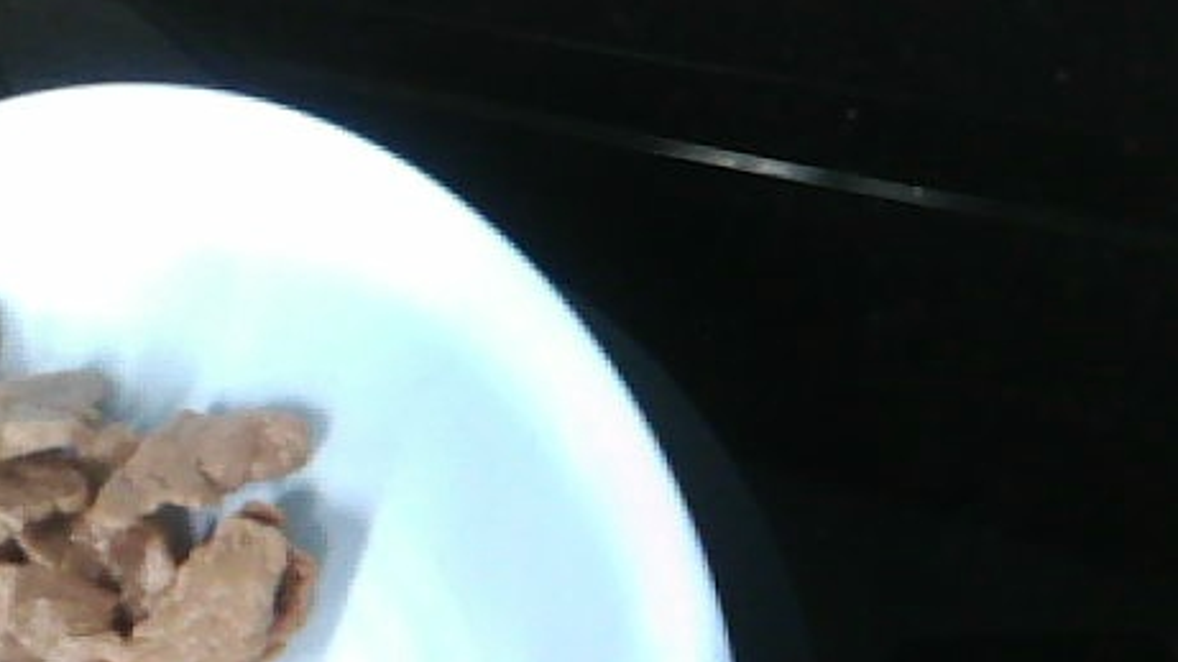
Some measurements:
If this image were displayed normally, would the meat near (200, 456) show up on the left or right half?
left
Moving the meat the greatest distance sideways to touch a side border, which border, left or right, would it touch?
right
